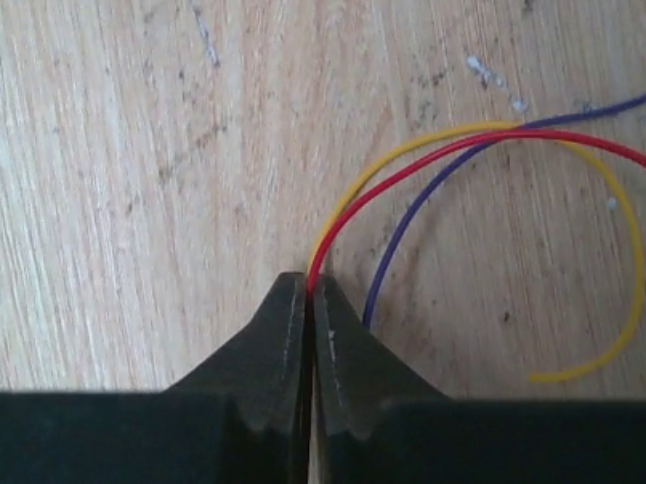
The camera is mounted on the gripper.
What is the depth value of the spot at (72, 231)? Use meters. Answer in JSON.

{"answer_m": 0.155}

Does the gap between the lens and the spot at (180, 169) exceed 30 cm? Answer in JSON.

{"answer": false}

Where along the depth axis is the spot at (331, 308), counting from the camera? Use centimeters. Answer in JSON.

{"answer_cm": 11.8}

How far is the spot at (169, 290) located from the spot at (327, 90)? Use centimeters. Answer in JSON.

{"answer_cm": 6.3}

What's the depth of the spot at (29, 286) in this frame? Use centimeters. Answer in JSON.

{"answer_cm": 15.6}

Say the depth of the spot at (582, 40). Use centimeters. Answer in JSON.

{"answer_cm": 15.3}

